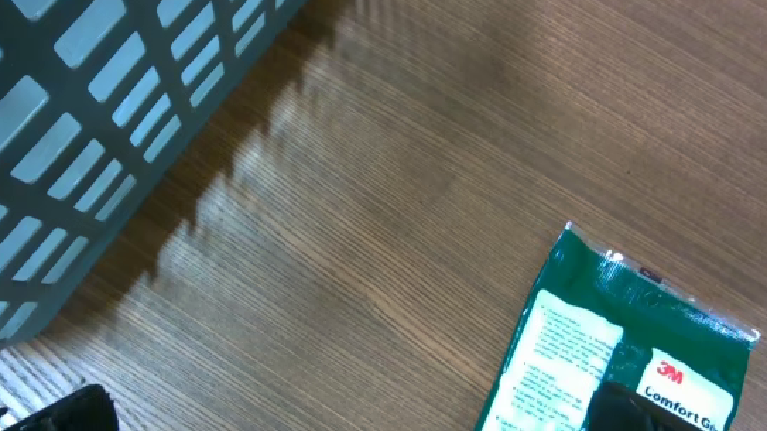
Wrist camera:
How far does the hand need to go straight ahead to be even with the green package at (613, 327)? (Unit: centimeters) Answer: 14.7
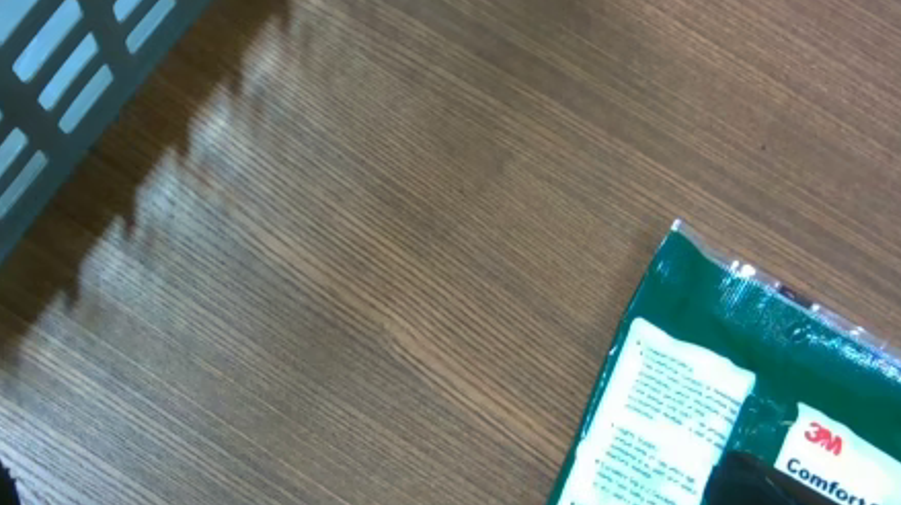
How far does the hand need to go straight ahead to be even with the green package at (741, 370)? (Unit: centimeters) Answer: 14.7
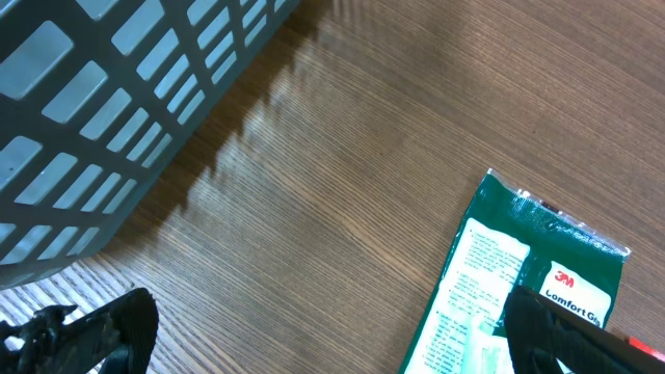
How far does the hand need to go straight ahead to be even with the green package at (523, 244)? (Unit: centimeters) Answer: 14.7
